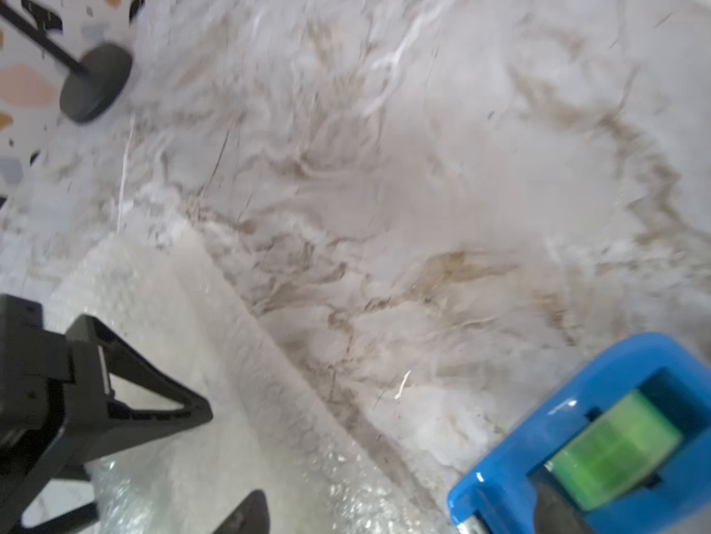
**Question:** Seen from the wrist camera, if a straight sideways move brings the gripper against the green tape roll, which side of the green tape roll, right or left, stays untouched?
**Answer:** Right.

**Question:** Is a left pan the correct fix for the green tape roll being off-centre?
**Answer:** No.

